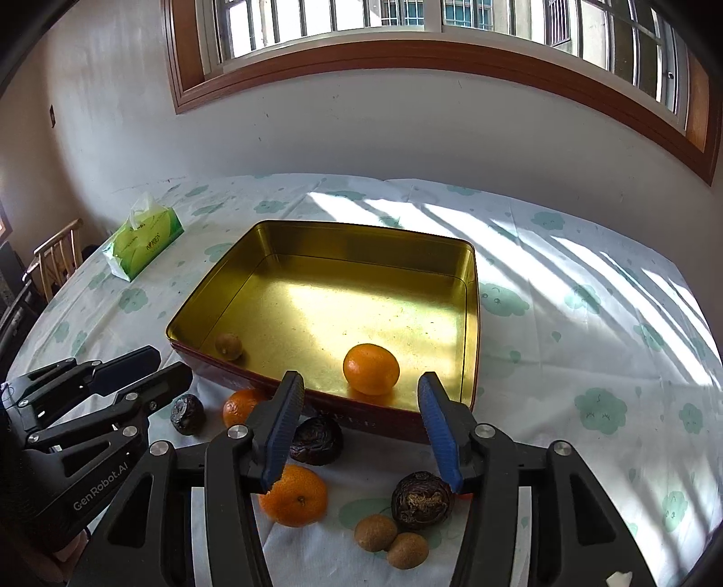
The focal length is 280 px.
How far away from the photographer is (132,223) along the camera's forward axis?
310 mm

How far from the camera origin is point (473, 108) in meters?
0.412

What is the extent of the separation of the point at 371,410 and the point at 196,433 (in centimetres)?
14.5

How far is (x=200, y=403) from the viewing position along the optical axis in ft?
0.591

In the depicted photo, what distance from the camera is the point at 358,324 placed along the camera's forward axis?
9.75 inches

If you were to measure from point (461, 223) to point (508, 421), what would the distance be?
0.277m

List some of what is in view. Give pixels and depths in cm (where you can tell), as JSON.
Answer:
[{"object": "tablecloth", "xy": [588, 316], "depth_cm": 23.3}, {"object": "gold tin", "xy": [472, 316]}]

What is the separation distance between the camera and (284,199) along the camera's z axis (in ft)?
1.438

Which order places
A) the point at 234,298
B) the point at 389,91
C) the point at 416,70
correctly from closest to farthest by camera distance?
the point at 234,298 < the point at 416,70 < the point at 389,91

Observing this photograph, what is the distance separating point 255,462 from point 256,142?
78.2 centimetres

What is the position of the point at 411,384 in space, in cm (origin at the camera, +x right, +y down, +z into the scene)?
(3.9, 5.9, 20.5)

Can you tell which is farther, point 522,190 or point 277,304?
point 522,190

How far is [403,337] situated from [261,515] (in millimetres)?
181

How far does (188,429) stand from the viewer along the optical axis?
0.166 metres

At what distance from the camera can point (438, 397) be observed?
0.095 m

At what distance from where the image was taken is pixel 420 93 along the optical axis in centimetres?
42.9

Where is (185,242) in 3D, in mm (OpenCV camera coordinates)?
(-282, -104, 379)

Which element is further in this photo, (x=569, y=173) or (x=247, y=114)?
(x=247, y=114)
